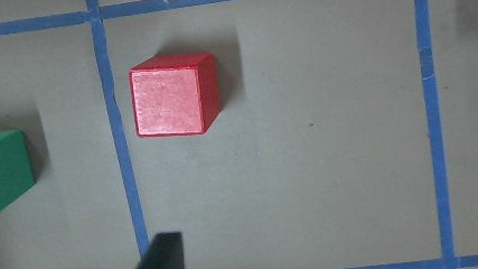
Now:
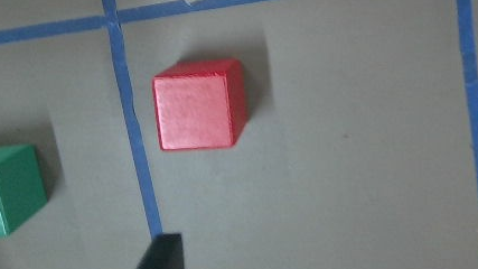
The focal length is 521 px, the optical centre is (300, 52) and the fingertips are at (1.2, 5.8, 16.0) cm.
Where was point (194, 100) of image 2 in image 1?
[168, 90]
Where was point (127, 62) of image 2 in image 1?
[108, 55]
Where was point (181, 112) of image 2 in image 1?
[156, 102]
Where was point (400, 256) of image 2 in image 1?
[361, 235]
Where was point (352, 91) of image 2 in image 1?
[317, 83]
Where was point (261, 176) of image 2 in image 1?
[233, 161]
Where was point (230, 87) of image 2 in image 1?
[201, 79]
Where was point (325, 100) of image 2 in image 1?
[292, 91]
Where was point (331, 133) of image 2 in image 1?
[298, 122]
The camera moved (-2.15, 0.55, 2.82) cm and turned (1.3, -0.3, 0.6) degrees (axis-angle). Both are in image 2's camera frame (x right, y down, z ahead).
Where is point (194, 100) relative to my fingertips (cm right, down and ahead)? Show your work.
In image 1: (168, 90)
Lens distortion: small
Without the rotation = (168, 90) rotated by (-1.3, 0.3, -0.6) degrees = (171, 103)
Shift in x = 171 - 194 = -23 px
Pixels from centre = 171 - 300 = -129 px
Depth = (focal length × move right - pixels from centre × move ahead) / shift = (521 × (-2.15) - (-129) × 2.82) / (-23) = (-1120.15 - (-363.78)) / (-23) = -756.37 / (-23) = 32.9 cm
Right of the camera = (x - centre x) × depth / focal length = (194 - 300) × 32.9 / 521 = -6.7 cm
Down from the camera = (y - centre y) × depth / focal length = (100 - 52) × 32.9 / 521 = 3.0 cm
Offset = (right, down, depth) - fingertips = (-6.7, 3.0, 32.9) - (1.2, 5.8, 16.0) = (-7.9, -2.8, 16.9) cm
Between the fingers? no
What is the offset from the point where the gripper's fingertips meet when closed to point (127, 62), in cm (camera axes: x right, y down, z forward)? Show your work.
In image 1: (108, 55)
Lens distortion: small
Without the rotation = (108, 55) rotated by (-1.3, 0.3, -0.6) degrees = (111, 69)
Shift in x = 111 - 127 = -16 px
Pixels from centre = 111 - 300 = -189 px
Depth = (focal length × move right - pixels from centre × move ahead) / shift = (521 × (-2.15) - (-189) × 2.82) / (-16) = (-1120.15 - (-532.98)) / (-16) = -587.17 / (-16) = 36.7 cm
Right of the camera = (x - centre x) × depth / focal length = (127 - 300) × 36.7 / 521 = -12.2 cm
Down from the camera = (y - centre y) × depth / focal length = (62 - 52) × 36.7 / 521 = 0.7 cm
Offset = (right, down, depth) - fingertips = (-12.2, 0.7, 36.7) - (1.2, 5.8, 16.0) = (-13.4, -5.1, 20.7) cm
Between the fingers? no
